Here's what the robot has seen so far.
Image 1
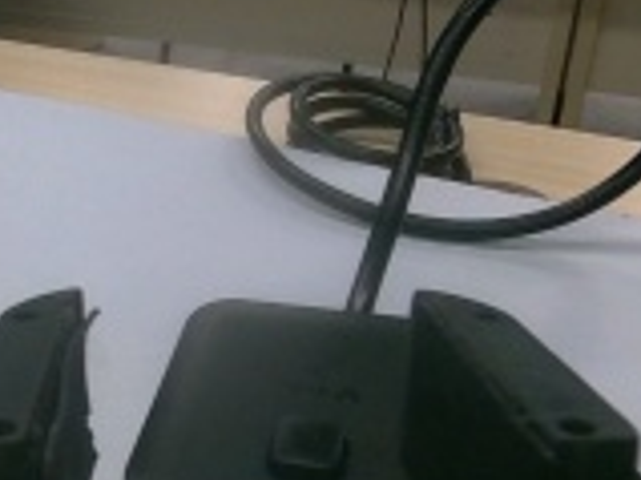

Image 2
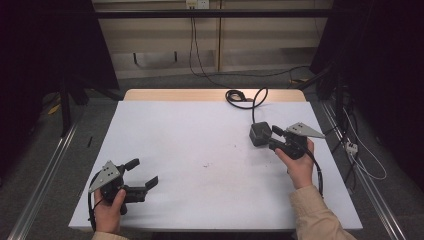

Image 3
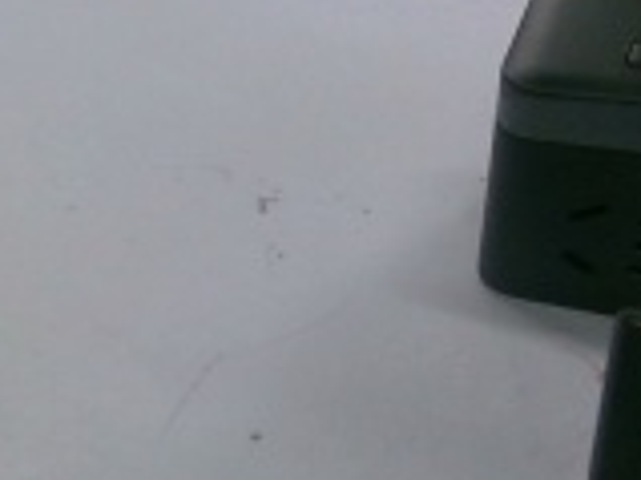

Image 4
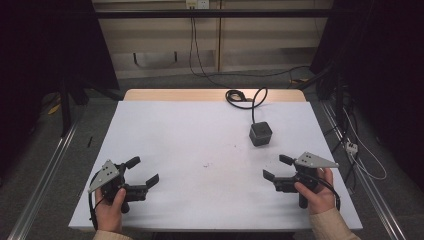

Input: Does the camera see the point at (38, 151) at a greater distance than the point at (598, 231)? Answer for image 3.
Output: yep
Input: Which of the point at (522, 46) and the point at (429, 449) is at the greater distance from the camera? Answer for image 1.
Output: the point at (522, 46)
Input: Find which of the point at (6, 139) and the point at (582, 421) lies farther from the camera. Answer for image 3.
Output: the point at (6, 139)
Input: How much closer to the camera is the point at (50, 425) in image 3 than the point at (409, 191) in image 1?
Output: 0.05 m
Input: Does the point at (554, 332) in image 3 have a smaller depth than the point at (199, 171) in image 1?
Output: yep
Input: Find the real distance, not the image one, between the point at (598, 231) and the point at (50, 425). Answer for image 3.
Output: 0.13 m
